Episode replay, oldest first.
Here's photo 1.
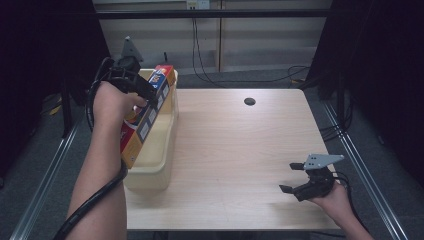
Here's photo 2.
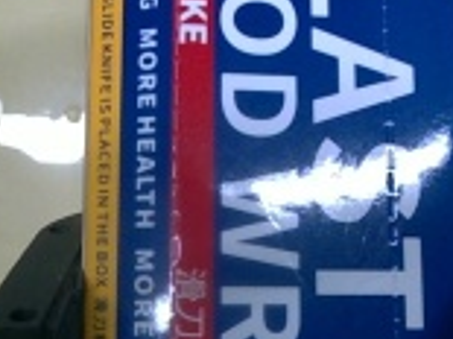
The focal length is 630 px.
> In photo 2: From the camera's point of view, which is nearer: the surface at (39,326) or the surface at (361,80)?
Should be the surface at (39,326).
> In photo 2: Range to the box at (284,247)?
The camera is 8.7 cm from the box at (284,247).
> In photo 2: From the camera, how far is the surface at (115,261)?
Looks like 8.6 cm.
